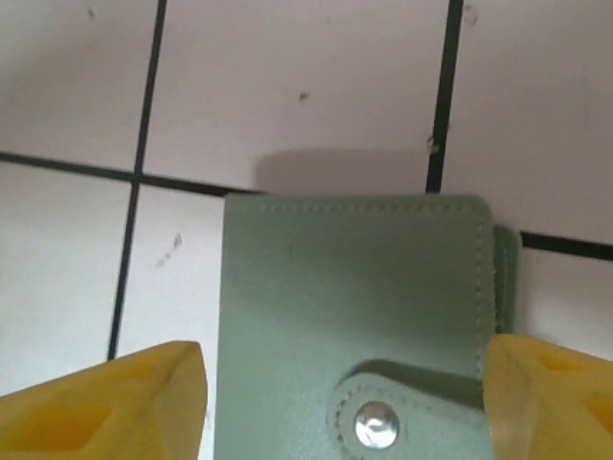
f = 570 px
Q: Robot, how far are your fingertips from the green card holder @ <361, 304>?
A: The fingertips are 1.7 inches from the green card holder @ <361, 304>.
